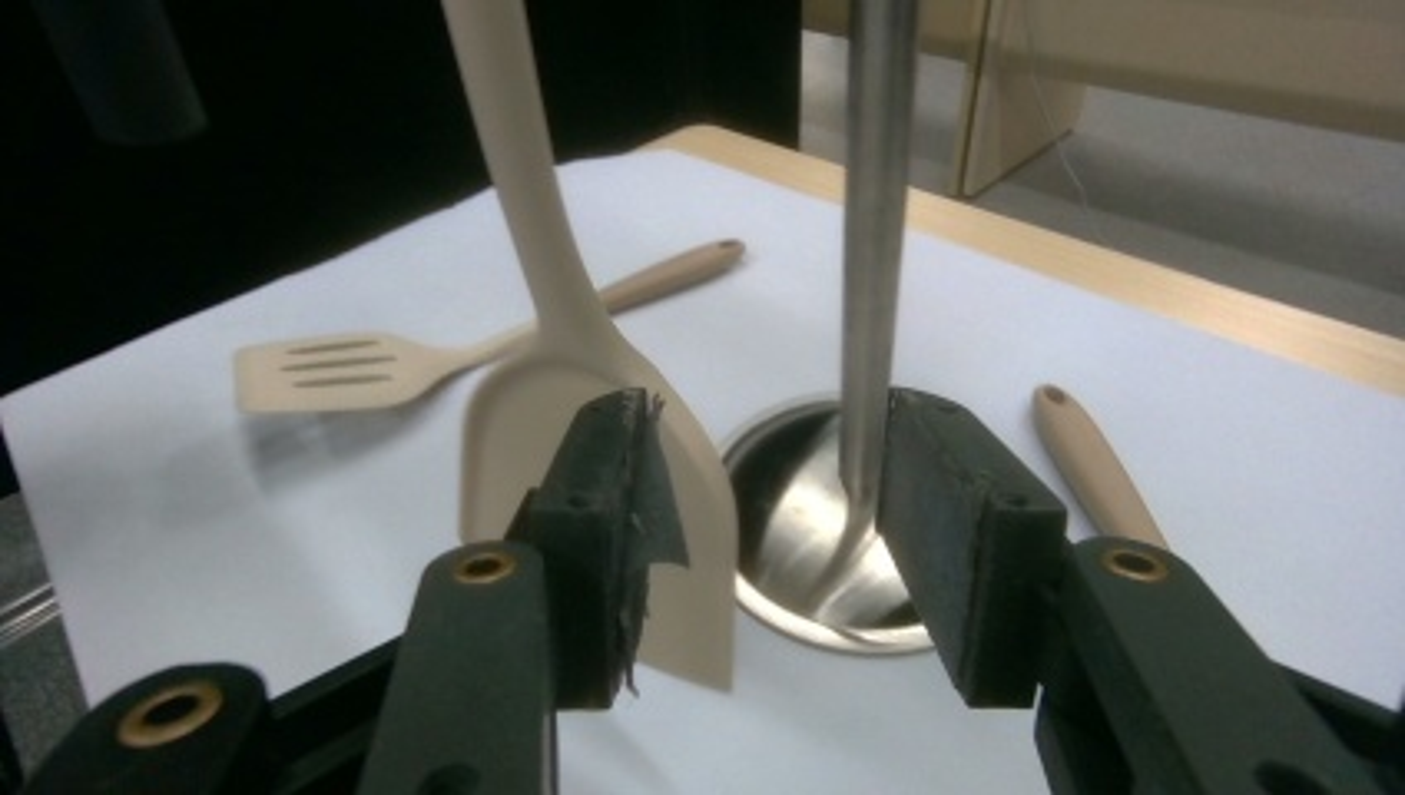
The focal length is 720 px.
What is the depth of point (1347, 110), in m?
1.18
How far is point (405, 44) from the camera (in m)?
0.75
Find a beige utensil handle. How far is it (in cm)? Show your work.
Pixel: (1075, 442)
Opposite edges: (1070, 487), (1118, 458)
Size in the image = sqrt((1118 - 1070)**2 + (487 - 458)**2) = 56 px
Physical size ~ 2.3 cm
Distance = focal length * physical size / size in the image = 720 * 2.3 / 56 = 29.6 cm
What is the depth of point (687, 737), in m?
0.26
